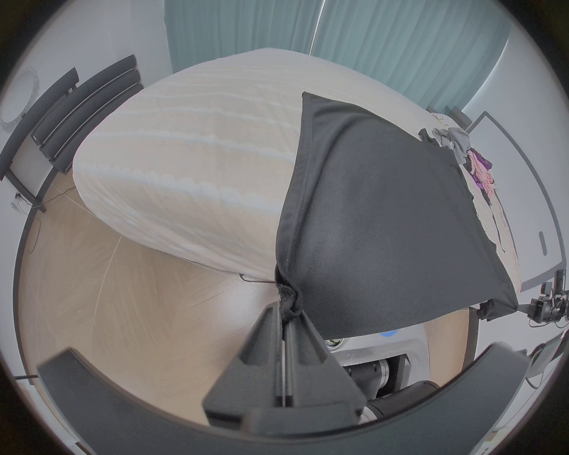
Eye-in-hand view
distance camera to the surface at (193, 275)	491 millimetres
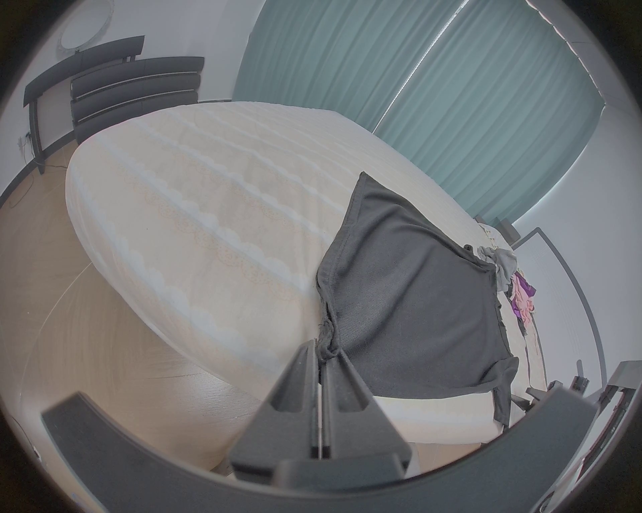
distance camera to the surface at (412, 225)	310 millimetres
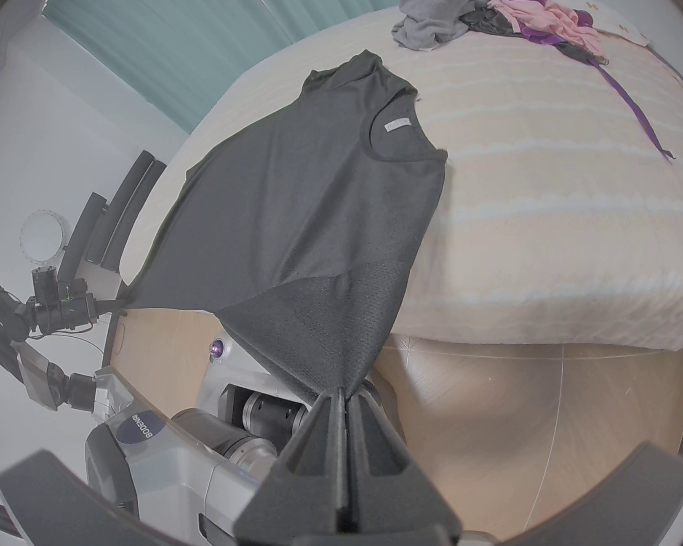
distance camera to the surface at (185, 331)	1003 millimetres
